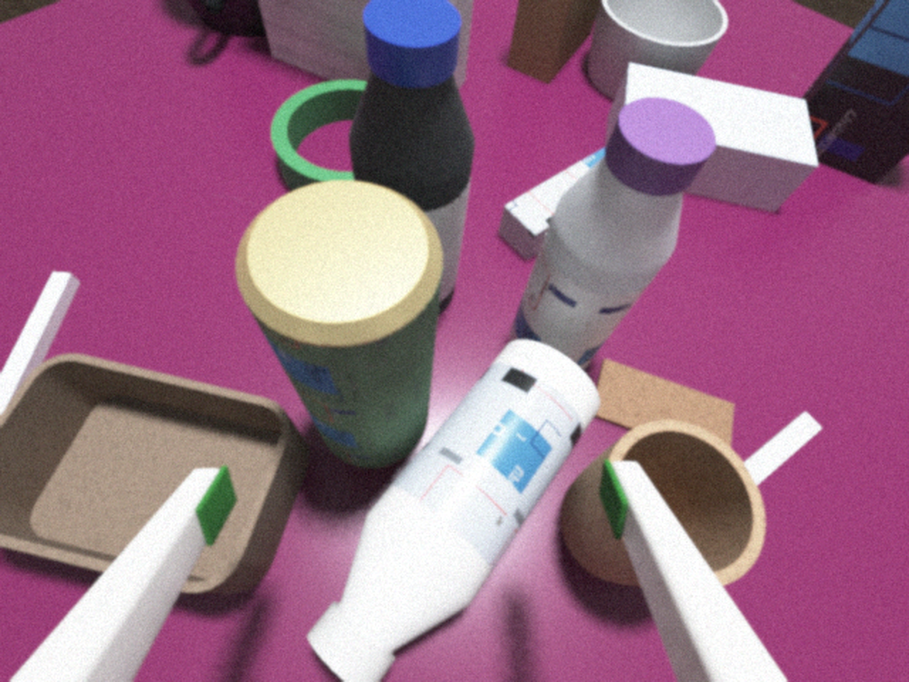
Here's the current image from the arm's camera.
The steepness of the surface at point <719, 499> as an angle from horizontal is 89 deg.
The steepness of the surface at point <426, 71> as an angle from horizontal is 90 deg.
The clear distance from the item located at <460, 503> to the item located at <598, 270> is 1.1cm.
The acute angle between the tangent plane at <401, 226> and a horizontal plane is 0 deg.
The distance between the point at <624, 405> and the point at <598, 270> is 10.2cm.
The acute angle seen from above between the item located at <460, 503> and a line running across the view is 52 deg.
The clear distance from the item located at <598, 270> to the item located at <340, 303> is 5.5cm.
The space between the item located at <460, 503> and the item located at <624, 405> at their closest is 1.3cm.
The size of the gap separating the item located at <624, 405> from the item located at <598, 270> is 0.6cm.
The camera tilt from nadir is 28 deg.
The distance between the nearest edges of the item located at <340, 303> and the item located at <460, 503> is 0.6cm.
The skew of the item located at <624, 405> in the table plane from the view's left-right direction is 20 deg.
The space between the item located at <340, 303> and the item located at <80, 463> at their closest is 0.8cm.
